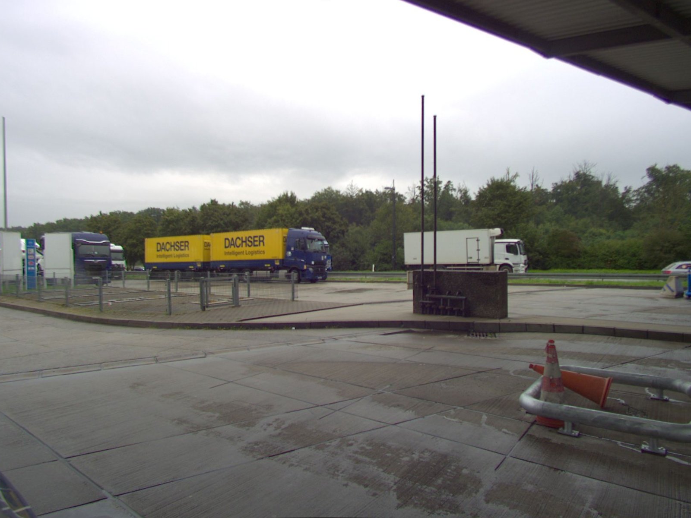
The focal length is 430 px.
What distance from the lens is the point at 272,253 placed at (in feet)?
105

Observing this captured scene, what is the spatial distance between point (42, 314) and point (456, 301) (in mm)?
12421

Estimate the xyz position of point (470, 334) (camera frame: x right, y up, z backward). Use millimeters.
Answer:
(2594, -1537, -9138)

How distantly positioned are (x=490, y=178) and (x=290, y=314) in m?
40.2

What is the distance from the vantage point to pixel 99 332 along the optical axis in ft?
31.5

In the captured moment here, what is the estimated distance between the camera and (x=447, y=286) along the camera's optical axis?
1036 cm

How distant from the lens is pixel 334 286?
94.0 feet

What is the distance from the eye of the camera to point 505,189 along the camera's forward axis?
4477 centimetres

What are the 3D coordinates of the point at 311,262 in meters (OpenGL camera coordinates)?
(-2.42, -0.24, -30.46)

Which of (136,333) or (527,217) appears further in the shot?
(527,217)

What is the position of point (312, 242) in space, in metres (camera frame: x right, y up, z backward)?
(-2.55, 1.20, -32.89)

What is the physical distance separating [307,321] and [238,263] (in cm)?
2533

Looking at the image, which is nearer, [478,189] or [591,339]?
[591,339]

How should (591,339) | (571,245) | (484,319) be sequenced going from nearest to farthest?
(591,339)
(484,319)
(571,245)

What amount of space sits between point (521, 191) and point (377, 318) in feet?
132

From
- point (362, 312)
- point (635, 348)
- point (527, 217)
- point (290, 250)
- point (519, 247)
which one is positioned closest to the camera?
point (635, 348)

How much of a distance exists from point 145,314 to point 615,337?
10.7m

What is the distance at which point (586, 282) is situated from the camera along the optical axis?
80.7ft

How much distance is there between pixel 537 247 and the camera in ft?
134

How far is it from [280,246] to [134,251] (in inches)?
1766

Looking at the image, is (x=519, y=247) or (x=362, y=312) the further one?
(x=519, y=247)

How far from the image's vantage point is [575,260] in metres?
41.3

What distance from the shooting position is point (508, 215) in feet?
138
